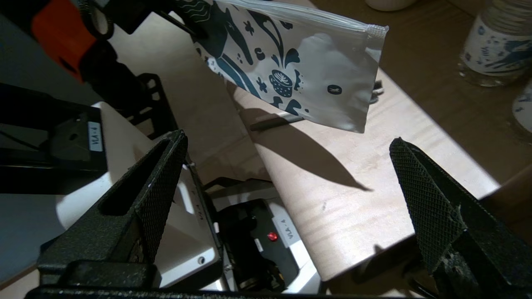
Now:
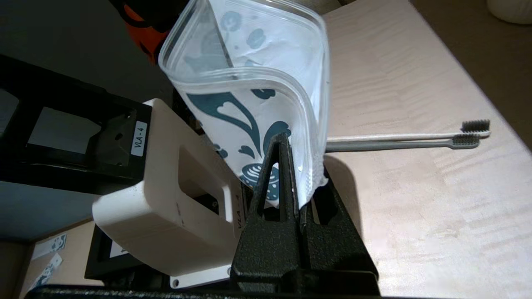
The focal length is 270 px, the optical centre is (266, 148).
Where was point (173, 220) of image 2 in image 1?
hidden
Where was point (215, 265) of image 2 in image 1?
[185, 258]
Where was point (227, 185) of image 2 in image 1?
[182, 182]
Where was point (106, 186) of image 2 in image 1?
[71, 182]
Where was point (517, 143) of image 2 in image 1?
[401, 94]
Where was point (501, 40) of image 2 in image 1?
[379, 23]
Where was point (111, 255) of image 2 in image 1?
hidden
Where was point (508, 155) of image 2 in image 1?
[398, 102]
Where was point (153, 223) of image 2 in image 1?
hidden
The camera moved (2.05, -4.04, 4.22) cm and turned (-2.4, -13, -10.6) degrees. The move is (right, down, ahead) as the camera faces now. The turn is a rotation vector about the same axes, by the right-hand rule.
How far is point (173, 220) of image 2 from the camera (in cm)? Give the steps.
Match in image 1: hidden, so can't triangulate
Depth ≈ 26.6 cm
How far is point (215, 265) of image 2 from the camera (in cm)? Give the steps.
Match in image 1: (185, 258)
Lens distortion: small
Corrected for the turn = (185, 258) rotated by (2.4, 13, 10.6) degrees = (232, 230)
Disparity in y = 230 − 265 = -35 px
Pixels from centre = 230 − 148 = 82 px
Depth = (focal length × move down − pixels from centre × move ahead) / disparity = (270 × (-4.04) − 82 × 4.22) / (-35) = (-1090.8 − 346.04) / (-35) = -1436.84 / (-35) = 41.1 cm
